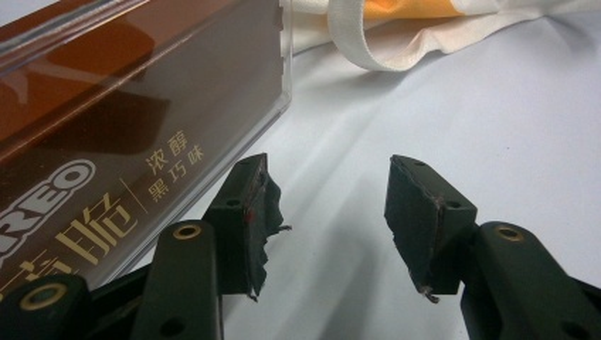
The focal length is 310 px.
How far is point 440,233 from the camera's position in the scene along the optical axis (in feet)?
0.229

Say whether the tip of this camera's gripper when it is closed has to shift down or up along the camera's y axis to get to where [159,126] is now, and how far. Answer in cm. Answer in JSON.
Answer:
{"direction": "up", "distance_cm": 2.0}

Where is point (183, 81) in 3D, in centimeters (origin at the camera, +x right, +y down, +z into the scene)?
(-3.5, -2.7, 9.2)

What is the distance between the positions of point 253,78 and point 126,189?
6.2cm

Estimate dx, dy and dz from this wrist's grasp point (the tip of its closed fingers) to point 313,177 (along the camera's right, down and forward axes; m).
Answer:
(-0.004, -0.004, 0.021)

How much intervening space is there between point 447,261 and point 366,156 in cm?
7.5

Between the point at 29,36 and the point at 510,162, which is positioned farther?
the point at 510,162

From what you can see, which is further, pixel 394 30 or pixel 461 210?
pixel 394 30

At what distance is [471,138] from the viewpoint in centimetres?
15.1

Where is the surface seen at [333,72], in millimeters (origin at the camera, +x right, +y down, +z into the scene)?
(19, -56, 175)

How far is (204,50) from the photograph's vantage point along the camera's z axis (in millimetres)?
94

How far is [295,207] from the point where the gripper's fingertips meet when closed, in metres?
0.019

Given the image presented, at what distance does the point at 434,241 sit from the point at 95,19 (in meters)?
0.087

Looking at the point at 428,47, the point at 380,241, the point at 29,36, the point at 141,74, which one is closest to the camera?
the point at 29,36

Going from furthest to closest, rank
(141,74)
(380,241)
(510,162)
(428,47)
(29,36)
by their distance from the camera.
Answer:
(428,47), (510,162), (380,241), (141,74), (29,36)

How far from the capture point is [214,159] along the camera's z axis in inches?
4.86

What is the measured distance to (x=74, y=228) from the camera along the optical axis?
0.081m

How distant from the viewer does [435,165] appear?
5.54 inches

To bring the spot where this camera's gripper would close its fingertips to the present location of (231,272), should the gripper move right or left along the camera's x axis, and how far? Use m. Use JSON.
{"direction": "left", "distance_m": 0.026}

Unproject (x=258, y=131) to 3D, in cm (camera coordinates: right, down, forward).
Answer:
(-2.0, -1.8, 14.3)

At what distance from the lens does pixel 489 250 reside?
62 millimetres

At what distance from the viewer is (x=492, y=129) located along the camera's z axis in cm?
15.5

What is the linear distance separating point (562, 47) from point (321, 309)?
0.741 feet

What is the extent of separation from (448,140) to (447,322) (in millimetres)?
83

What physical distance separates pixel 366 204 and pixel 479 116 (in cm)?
8.4

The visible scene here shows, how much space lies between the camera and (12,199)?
0.212ft

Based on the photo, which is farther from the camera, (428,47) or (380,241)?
(428,47)
